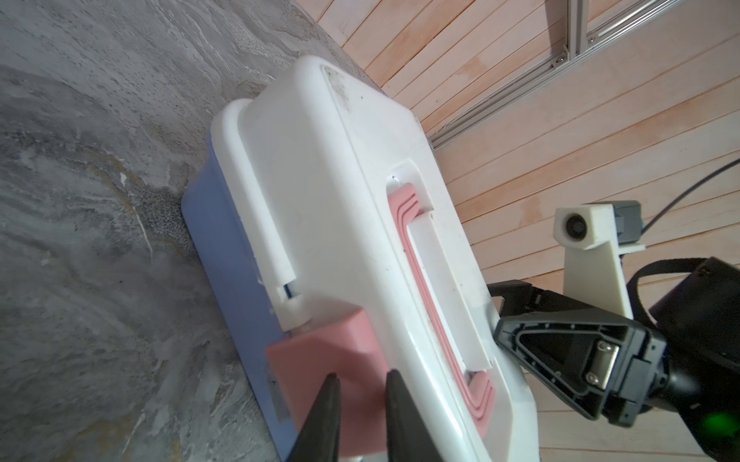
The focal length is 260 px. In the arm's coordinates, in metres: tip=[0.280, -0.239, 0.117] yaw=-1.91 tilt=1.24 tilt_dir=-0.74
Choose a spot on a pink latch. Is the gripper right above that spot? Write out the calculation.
Pink latch: pixel (321, 356)
Where the gripper would land: (361, 388)
Offset right in the picture ≈ -0.011 m
Offset up in the picture ≈ 0.010 m
Picture right, in the arm's axes = (cos(yaw), sin(yaw)) = (cos(-1.91), sin(-1.91)) = (-0.333, -0.943)
Picture up, in the arm's axes = (-sin(yaw), cos(yaw)) = (0.943, -0.333)
Move = offset right · picture right + offset up · picture up = -0.011 · (-0.333, -0.943) + 0.010 · (0.943, -0.333) = (0.013, 0.007) m
New position = tip + move = (0.280, -0.239) + (0.013, 0.007) = (0.293, -0.232) m
Length of the move = √(0.013² + 0.007²) = 0.015 m
Lined up (within 0.02 m)? 0.015 < 0.02, so yes
